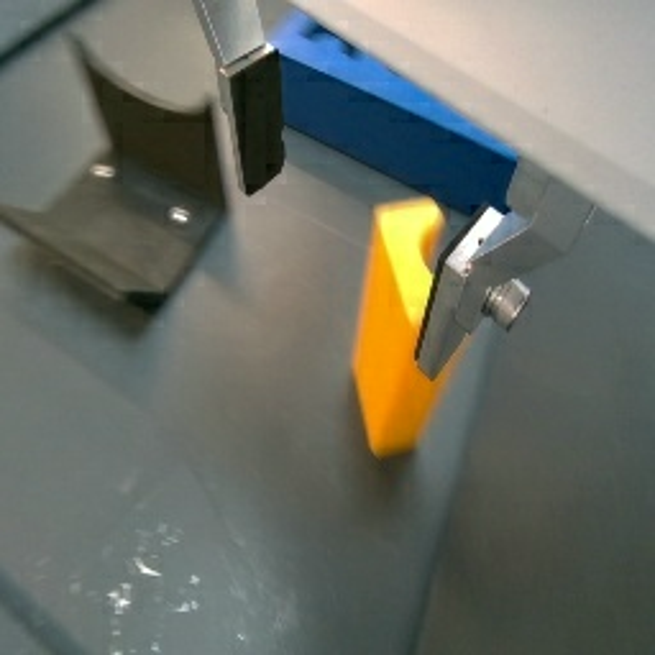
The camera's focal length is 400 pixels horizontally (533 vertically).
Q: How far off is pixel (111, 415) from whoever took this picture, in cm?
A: 23.8 centimeters
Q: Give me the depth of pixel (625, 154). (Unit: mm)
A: 61 millimeters
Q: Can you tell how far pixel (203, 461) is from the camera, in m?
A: 0.228 meters
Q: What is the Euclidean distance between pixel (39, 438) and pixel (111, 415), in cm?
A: 4.0 centimeters
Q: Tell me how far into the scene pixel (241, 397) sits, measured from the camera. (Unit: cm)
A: 24.6 centimeters
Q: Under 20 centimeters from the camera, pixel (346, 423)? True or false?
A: false
